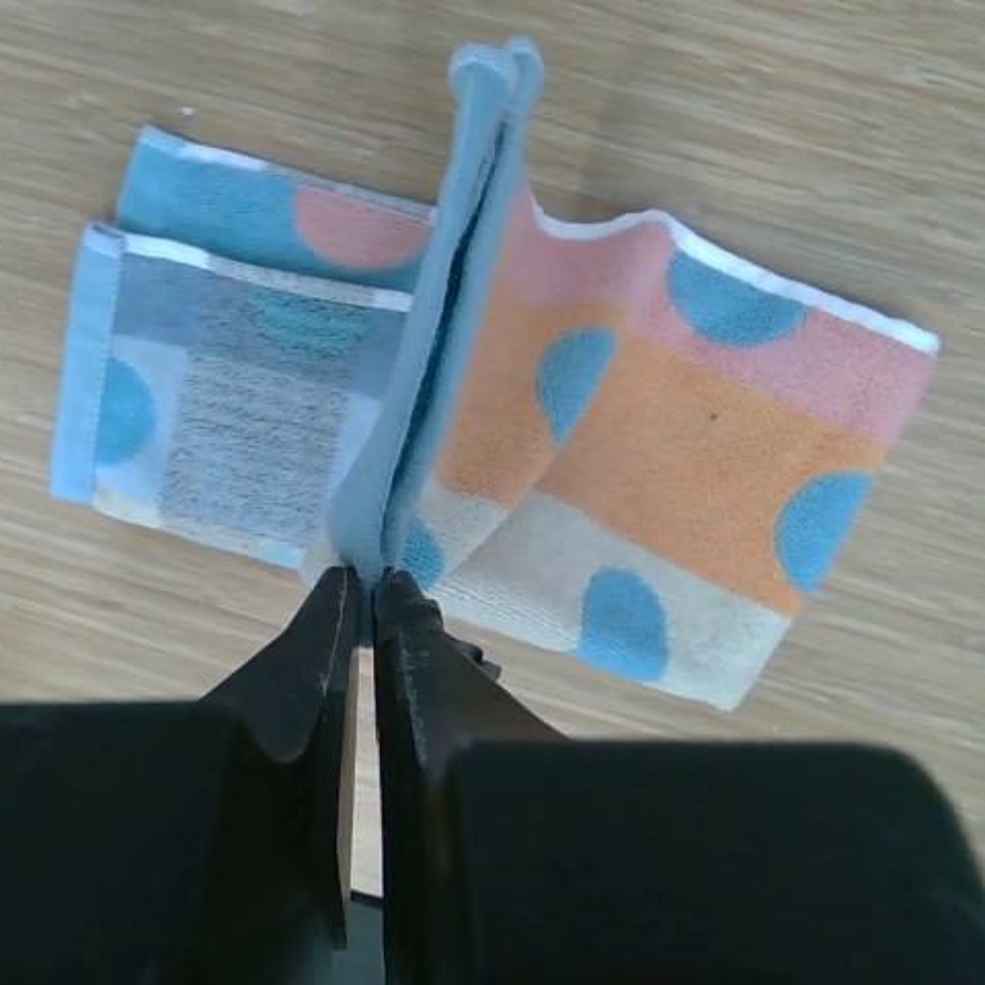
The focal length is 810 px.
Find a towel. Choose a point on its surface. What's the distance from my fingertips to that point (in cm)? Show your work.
Where the fingertips would meet: at (367, 589), depth ≈ 14.9 cm
Towel: at (622, 436), depth ≈ 27.9 cm
Ahead = object depth - fingertip depth = 27.9 - 14.9 = 13.0 cm
Right of the fingertips ≈ 8.6 cm
Down from the fingertips ≈ -3.7 cm
Total distance = sqrt(ahead^2 + right^2 + down^2) = sqrt(13.0^2 + 8.6^2 + (-3.7)^2) = 16.0 cm
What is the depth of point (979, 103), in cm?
23.8
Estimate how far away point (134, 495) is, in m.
0.319
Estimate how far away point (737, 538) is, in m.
0.286
